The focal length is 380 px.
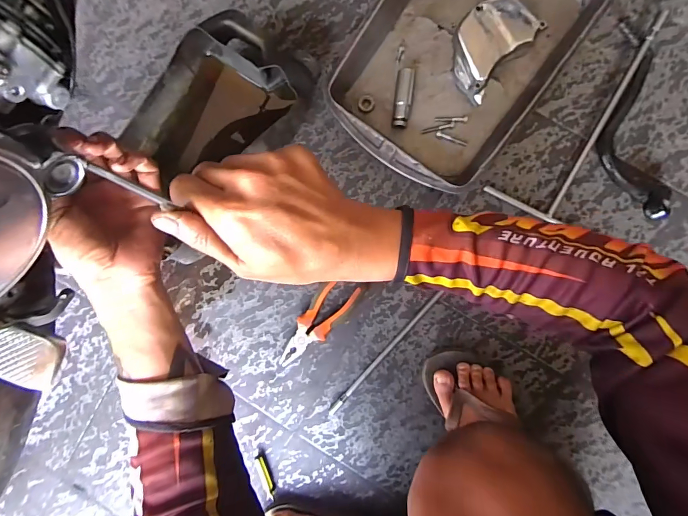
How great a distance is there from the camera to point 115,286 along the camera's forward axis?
28.8cm

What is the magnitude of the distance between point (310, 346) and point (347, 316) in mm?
79

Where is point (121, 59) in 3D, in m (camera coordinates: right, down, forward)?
(-0.344, -0.307, 0.584)

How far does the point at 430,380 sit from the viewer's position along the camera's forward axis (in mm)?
548

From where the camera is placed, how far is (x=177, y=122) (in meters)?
0.57

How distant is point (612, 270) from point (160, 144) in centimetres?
59.1

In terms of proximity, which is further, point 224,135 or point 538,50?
point 224,135

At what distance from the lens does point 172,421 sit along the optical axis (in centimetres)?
29.8

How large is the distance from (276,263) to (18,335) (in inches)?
8.55

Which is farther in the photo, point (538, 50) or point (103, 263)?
point (538, 50)

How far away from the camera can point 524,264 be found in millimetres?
247

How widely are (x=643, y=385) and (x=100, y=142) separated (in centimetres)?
39.3

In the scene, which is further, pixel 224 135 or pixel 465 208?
pixel 224 135

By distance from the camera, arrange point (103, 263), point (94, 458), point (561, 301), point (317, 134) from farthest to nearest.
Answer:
point (94, 458), point (317, 134), point (103, 263), point (561, 301)

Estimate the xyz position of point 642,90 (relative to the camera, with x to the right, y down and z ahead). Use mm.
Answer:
(398, -223, 503)

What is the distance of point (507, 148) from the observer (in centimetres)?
53.5

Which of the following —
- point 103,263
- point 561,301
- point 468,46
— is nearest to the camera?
point 561,301

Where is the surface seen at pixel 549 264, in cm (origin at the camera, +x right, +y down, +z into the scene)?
(13.3, 0.4, 24.4)

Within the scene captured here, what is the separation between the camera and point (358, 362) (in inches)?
22.72

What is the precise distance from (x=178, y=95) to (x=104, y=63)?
0.535ft

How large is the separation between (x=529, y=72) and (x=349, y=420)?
56.6 cm

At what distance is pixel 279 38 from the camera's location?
56.1 cm

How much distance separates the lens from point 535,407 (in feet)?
1.79
